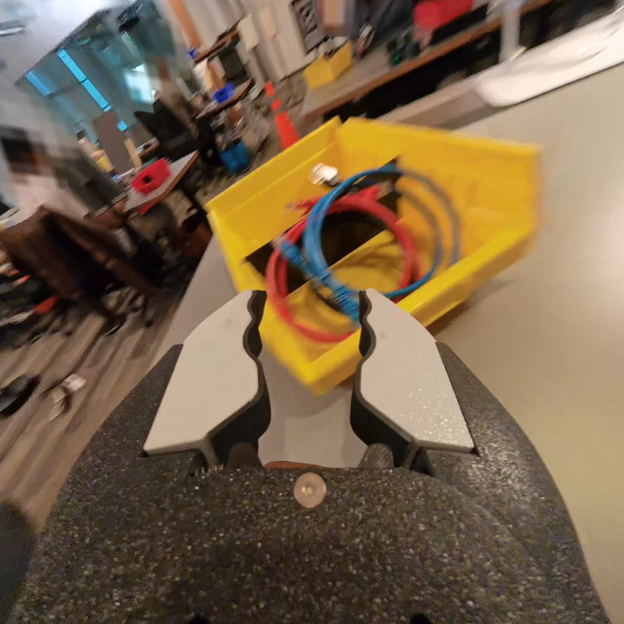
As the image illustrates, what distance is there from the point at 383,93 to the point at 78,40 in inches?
272.26

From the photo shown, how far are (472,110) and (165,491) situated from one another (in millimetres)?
608

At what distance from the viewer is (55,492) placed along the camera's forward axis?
143.7 cm

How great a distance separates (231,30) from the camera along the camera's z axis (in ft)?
13.30

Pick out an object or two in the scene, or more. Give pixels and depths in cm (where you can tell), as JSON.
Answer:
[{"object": "black cord", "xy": [457, 229]}, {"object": "grey table", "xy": [540, 388], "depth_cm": 17.9}, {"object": "clear plug", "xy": [321, 175]}, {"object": "red cord", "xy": [280, 280]}, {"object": "coiled blue ethernet cord", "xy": [317, 233]}, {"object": "yellow bin", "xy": [472, 175], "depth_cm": 20.2}]

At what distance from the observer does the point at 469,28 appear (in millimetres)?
1202

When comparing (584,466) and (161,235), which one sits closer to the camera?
(584,466)

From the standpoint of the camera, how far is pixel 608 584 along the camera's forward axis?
0.12 meters

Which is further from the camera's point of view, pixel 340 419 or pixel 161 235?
pixel 161 235

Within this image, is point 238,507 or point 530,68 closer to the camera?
point 238,507

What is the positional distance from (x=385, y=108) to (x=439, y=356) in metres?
1.85

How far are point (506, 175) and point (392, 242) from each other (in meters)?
0.13

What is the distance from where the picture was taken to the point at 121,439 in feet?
0.20

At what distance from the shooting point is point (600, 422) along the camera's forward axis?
0.516 ft

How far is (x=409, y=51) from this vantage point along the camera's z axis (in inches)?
49.46

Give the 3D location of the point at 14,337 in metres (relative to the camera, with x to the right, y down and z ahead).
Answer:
(-3.528, 0.307, 3.108)

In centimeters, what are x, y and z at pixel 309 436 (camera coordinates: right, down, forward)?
(-0.2, 10.5, 22.0)

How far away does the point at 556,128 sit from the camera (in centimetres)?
32.6
